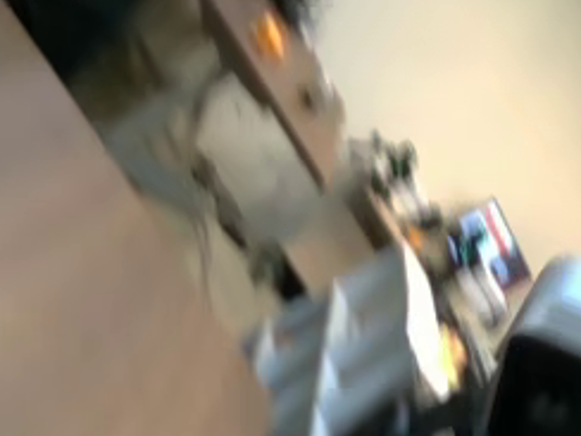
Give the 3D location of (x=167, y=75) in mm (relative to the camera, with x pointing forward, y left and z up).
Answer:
(2731, 400, 476)

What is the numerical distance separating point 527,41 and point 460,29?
32.2 cm

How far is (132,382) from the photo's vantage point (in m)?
0.695

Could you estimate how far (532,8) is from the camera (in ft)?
11.550

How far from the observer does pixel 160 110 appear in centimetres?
260.6

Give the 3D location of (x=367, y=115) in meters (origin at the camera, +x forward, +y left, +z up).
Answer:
(3.632, -0.370, 0.472)

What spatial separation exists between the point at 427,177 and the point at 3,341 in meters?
3.252

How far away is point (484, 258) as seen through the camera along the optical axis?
3.305 metres

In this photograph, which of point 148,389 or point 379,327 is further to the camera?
point 379,327

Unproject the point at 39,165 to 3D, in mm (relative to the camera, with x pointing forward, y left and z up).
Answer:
(764, 231, 47)

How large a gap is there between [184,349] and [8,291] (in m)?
0.249

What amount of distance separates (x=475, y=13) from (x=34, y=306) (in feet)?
10.618

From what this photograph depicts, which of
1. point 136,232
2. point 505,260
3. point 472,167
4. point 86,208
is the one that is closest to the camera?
point 86,208

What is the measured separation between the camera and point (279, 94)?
2108 millimetres

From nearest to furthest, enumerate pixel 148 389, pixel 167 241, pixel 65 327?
pixel 65 327 < pixel 148 389 < pixel 167 241

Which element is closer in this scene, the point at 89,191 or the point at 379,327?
the point at 89,191

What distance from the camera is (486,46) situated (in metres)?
3.561

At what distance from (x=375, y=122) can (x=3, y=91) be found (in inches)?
116.25

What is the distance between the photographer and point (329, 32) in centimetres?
354.1

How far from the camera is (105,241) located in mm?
798

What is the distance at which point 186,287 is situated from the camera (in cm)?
91.8

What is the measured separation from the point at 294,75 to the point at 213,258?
0.831 meters

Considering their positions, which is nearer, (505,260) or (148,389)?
(148,389)
